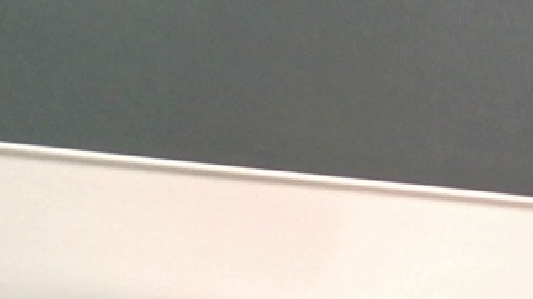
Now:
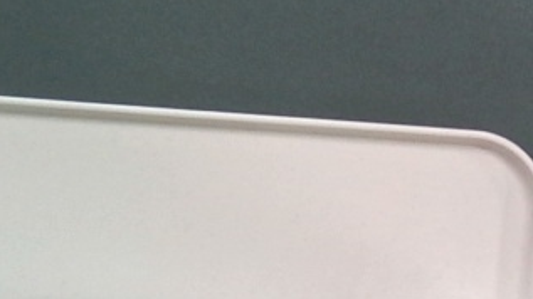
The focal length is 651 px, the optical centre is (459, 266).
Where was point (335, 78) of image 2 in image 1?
[444, 152]
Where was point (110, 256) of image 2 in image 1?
[245, 294]
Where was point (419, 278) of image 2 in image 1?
out of view
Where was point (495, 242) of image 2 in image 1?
out of view
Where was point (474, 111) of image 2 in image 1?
out of view
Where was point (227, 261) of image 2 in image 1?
out of view
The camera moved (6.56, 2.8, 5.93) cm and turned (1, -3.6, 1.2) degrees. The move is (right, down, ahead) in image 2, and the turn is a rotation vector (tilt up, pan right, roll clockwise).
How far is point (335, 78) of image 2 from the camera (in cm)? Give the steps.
Same point in image 1: (444, 152)
Lens distortion: small
With the camera's turn undone = (444, 152) rotated by (-1, 3.6, -1.2) degrees = (483, 164)
Shift in x = 483 − 335 = 148 px
Pixels from centre = 483 − 459 = 24 px
Depth = (focal length × move right − pixels from centre × move ahead) ÷ shift = (651 × 6.56 − 24 × 5.93) ÷ 148 = (4270.56 − 142.32) ÷ 148 = 4128.24 ÷ 148 = 27.9 cm
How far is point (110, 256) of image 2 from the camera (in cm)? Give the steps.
Same point in image 1: (245, 294)
Lens distortion: small
With the camera's turn undone = (245, 294) rotated by (-1, 3.6, -1.2) degrees = (290, 309)
Shift in x = 290 − 110 = 180 px
Pixels from centre = 290 − 459 = -169 px
Depth = (focal length × move right − pixels from centre × move ahead) ÷ shift = (651 × 6.56 − (-169) × 5.93) ÷ 180 = (4270.56 − (-1002.17)) ÷ 180 = 5272.73 ÷ 180 = 29.3 cm
